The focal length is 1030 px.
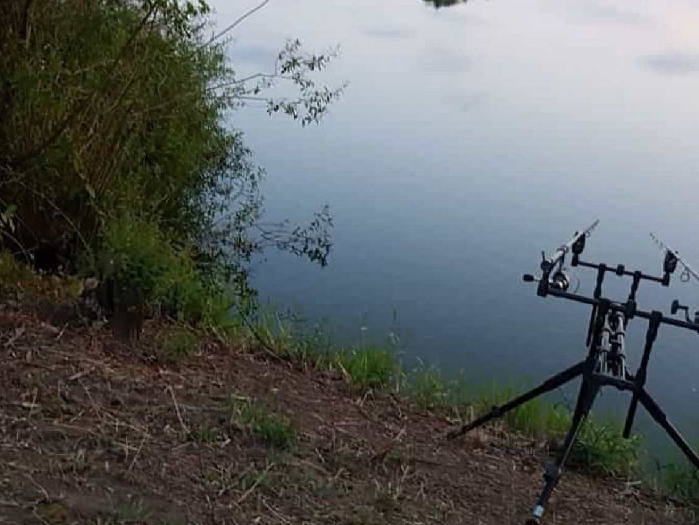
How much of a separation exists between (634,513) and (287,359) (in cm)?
207

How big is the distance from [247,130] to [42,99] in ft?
24.9

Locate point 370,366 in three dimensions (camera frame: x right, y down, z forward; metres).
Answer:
(0.12, 0.59, 5.92)

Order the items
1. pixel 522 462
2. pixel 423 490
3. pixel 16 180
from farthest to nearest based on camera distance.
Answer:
pixel 16 180 → pixel 522 462 → pixel 423 490

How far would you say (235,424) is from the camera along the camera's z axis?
3.82 m

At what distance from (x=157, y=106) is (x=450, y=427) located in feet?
9.89

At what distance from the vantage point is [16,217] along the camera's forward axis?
6.31m

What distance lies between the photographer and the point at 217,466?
3441 mm

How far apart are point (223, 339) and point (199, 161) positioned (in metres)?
3.67

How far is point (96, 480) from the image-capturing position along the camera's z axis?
3141 millimetres

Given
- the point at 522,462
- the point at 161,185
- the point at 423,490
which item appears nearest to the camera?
the point at 423,490

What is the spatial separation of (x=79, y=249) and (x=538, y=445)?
3.25 metres

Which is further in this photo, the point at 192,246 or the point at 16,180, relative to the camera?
the point at 192,246

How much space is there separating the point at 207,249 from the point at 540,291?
5.16 m

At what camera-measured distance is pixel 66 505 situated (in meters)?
2.91

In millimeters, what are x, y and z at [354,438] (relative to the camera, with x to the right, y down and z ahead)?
(19, 706, 4181)

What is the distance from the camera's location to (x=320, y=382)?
5.24m

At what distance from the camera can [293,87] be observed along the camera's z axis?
14327 mm

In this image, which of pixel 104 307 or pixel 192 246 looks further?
pixel 192 246

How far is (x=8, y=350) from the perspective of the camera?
4162 millimetres

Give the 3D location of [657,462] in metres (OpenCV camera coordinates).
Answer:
(1.61, 1.04, 5.41)

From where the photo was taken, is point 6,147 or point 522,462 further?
point 6,147

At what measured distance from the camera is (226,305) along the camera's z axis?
639 centimetres
